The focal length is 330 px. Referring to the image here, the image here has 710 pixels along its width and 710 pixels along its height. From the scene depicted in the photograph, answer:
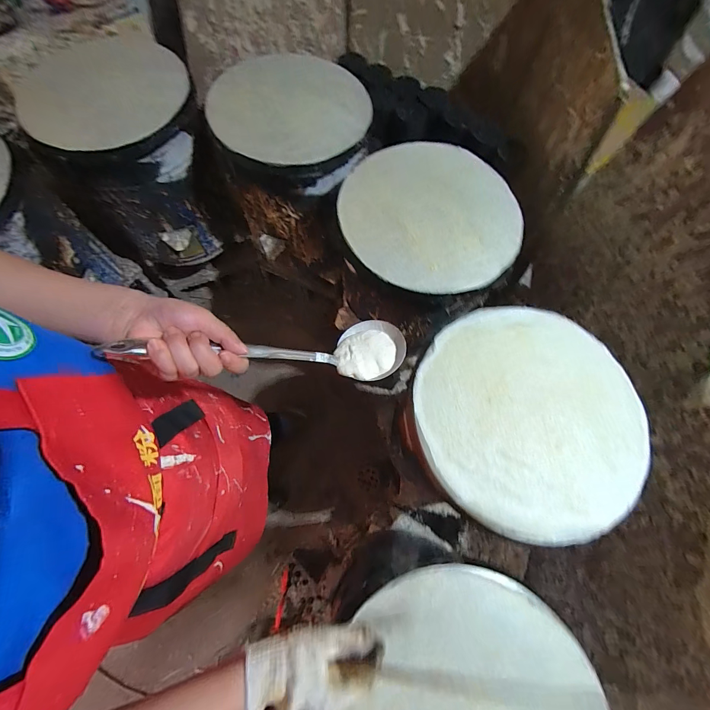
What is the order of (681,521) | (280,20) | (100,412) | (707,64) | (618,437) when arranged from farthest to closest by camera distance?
(280,20), (707,64), (681,521), (618,437), (100,412)

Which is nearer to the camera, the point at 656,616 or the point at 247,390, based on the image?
the point at 656,616

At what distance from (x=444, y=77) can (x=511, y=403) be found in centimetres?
153.7

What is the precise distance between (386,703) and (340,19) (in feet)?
5.71

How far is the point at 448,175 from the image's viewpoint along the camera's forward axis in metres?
0.72

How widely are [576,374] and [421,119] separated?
0.93 metres

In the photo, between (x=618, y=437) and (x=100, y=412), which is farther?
(x=618, y=437)

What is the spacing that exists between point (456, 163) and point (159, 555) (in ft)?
2.85

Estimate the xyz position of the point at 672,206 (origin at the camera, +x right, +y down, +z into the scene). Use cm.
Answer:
(83.5, -39.1, 87.4)

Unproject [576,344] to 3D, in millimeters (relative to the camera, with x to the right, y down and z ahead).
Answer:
(401, -19, 600)

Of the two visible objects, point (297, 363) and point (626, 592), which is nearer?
point (626, 592)

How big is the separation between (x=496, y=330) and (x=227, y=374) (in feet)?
3.84

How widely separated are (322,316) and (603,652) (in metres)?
1.42

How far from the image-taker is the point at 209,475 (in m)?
0.47

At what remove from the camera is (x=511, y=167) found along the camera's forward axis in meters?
1.05

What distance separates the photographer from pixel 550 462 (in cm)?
52.7

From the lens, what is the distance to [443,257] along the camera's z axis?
669 millimetres

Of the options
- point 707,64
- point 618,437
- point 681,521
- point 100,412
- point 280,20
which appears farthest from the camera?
point 280,20

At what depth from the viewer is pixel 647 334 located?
822mm

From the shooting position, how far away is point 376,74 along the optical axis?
43.39 inches

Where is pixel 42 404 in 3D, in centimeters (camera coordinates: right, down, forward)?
(-21.6, 3.4, 23.0)

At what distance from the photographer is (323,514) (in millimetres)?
1291

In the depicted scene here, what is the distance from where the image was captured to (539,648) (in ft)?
1.48
